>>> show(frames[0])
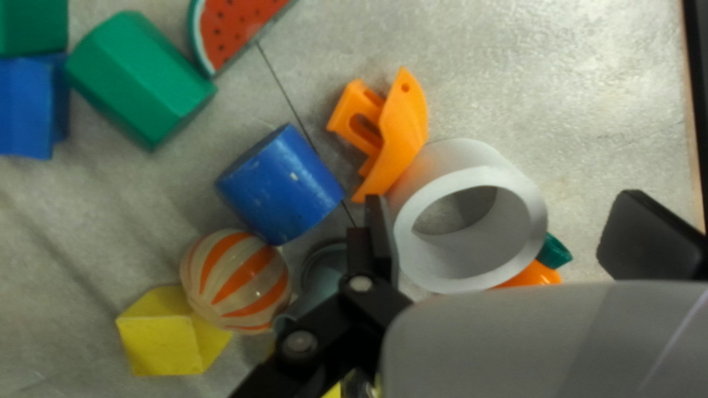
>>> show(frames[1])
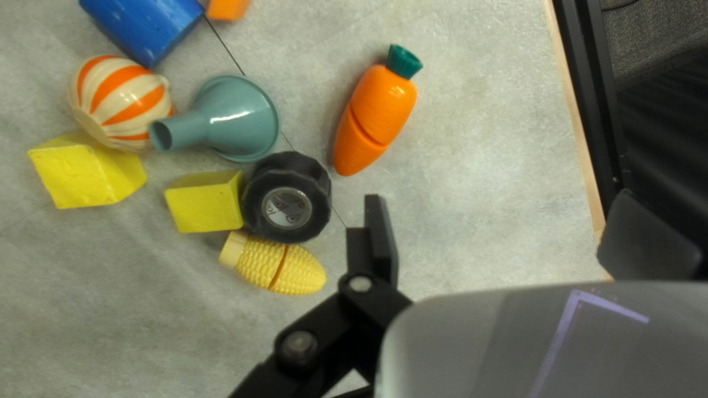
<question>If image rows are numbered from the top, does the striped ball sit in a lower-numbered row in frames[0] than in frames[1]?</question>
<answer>no</answer>
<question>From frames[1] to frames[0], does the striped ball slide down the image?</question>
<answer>yes</answer>
